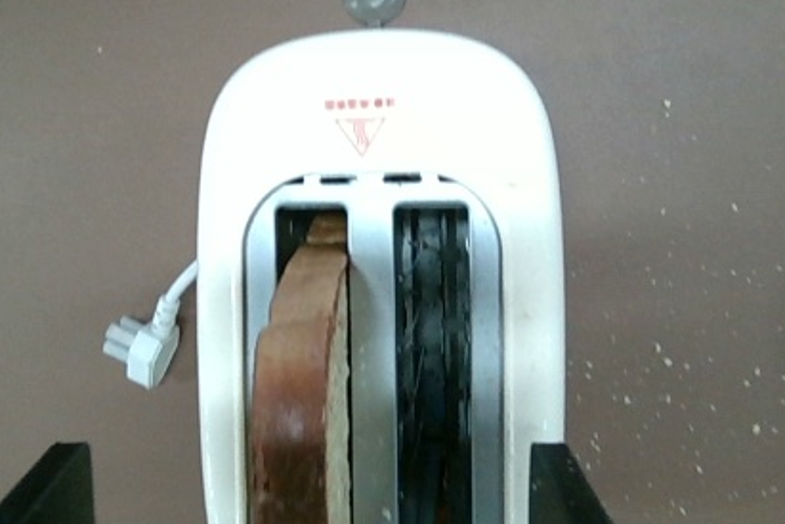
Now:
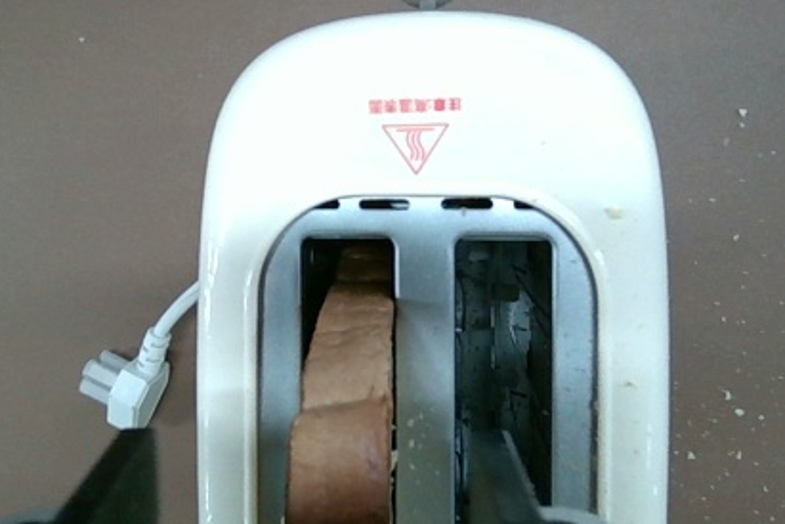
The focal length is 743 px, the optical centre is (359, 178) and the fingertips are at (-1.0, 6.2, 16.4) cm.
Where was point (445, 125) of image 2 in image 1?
[383, 118]
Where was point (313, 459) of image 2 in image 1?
[273, 353]
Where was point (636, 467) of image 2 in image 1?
[534, 379]
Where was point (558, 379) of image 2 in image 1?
[474, 314]
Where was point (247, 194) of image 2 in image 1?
[232, 174]
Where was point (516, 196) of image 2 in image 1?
[439, 171]
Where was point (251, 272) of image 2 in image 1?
[235, 237]
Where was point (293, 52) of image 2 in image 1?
[267, 63]
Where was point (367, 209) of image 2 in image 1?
[326, 184]
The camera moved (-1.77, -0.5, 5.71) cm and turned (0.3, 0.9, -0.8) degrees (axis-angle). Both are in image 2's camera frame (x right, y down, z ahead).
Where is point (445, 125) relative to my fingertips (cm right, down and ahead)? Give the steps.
Match in image 1: (383, 118)
Lens distortion: small
With the camera's turn undone = (383, 118) rotated by (-0.3, -0.9, 0.8) degrees = (372, 122)
Disparity in x = 372 - 445 = -73 px
Pixels from centre = 372 - 359 = 13 px
Depth = (focal length * move right - pixels from centre * move ahead) / disparity = (743 * (-1.77) - 13 * 5.71) / (-73) = (-1315.11 - 74.23) / (-73) = -1389.34 / (-73) = 19.0 cm
Right of the camera = (x - centre x) * depth / focal length = (445 - 359) * 19.0 / 743 = 2.2 cm
Down from the camera = (y - centre y) * depth / focal length = (125 - 178) * 19.0 / 743 = -1.4 cm
Offset = (right, down, depth) - fingertips = (2.2, -1.4, 19.0) - (-1.0, 6.2, 16.4) = (3.2, -7.6, 2.6) cm
Would the fingertips close on that exact spot? no
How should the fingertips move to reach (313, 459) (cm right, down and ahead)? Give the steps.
Match in image 1: (273, 353)
Lens distortion: small
With the camera's turn undone = (273, 353) rotated by (-0.3, -0.9, 0.8) degrees = (259, 356)
Disparity in y = 356 - 459 = -103 px
Pixels from centre = 356 - 178 = 178 px
Depth = (focal length * move down - pixels from centre * move ahead) / disparity = (743 * (-0.5) - 178 * 5.71) / (-103) = (-371.5 - 1016.38) / (-103) = -1387.88 / (-103) = 13.5 cm
Right of the camera = (x - centre x) * depth / focal length = (313 - 359) * 13.5 / 743 = -0.8 cm
Down from the camera = (y - centre y) * depth / focal length = (459 - 178) * 13.5 / 743 = 5.1 cm
Offset = (right, down, depth) - fingertips = (-0.8, 5.1, 13.5) - (-1.0, 6.2, 16.4) = (0.2, -1.1, -2.9) cm
Would the fingertips close on that exact spot? maybe
